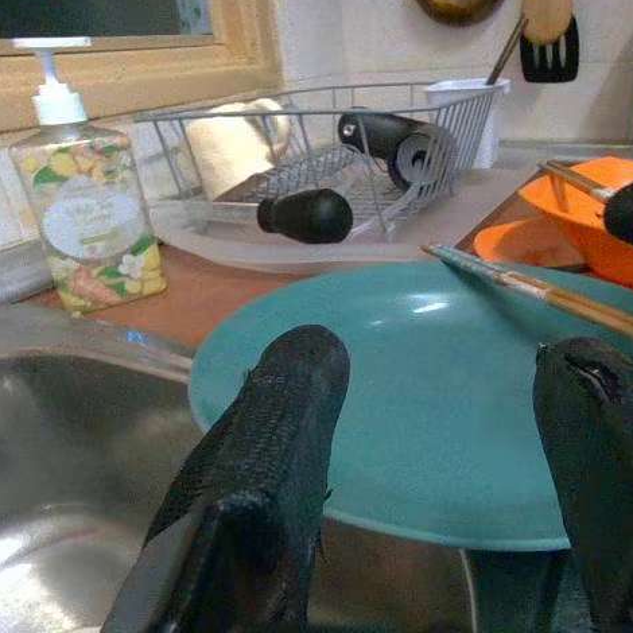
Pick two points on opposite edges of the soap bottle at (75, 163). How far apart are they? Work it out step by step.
Physical size ≈ 18.0 cm
Edge pixels: (32, 39), (123, 301)
Size in the image = √((123 − 32)² + (301 − 39)²) = 277 px
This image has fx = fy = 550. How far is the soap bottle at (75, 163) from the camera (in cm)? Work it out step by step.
Depth = focal length × physical size ÷ size in the image = 550 × 18.0 ÷ 277 = 35.7 cm
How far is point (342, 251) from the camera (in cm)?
41.7
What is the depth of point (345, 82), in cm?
86.7
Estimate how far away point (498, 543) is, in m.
0.143
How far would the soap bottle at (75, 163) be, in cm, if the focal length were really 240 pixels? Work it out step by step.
Depth = focal length × physical size ÷ size in the image = 240 × 18.0 ÷ 277 = 15.6 cm
